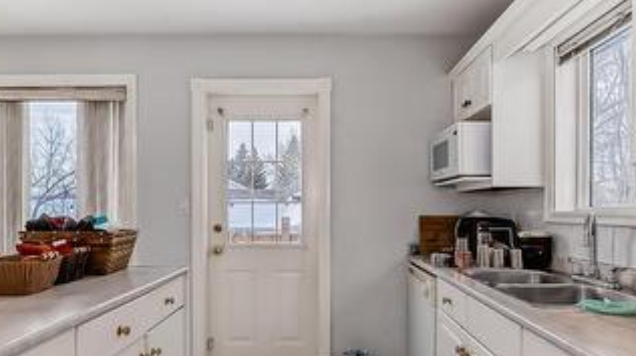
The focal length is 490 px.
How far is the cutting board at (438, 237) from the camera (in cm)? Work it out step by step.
Edges: (417, 235), (455, 235)
Physical size ~ 26.4 cm
Size in pixels = 455 - 417 = 38 px
Distance = focal length * physical size / size in pixels = 490 * 26.4 / 38 = 340.4 cm
